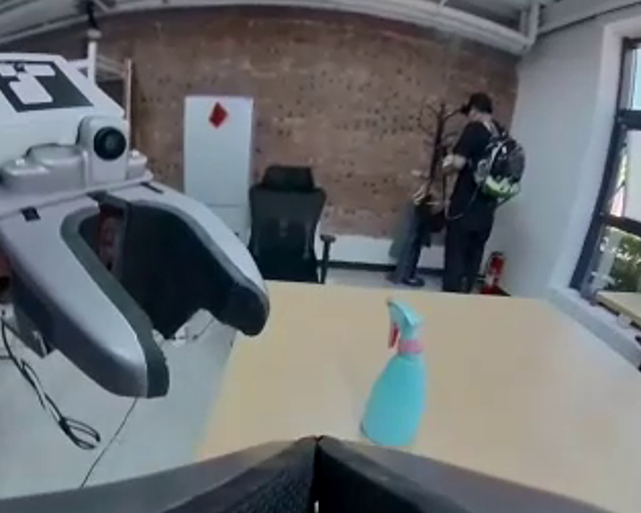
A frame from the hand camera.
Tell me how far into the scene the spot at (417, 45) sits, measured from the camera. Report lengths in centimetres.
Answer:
It's about 262 cm away.
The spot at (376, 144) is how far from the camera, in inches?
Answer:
Approximately 117 in.
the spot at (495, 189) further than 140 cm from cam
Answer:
yes
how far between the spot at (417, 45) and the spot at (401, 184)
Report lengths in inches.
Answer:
roughly 54 in
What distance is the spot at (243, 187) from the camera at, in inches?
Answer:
Roughly 96 in from the viewpoint.
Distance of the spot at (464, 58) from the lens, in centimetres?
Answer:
The camera is 267 cm from the spot at (464, 58).
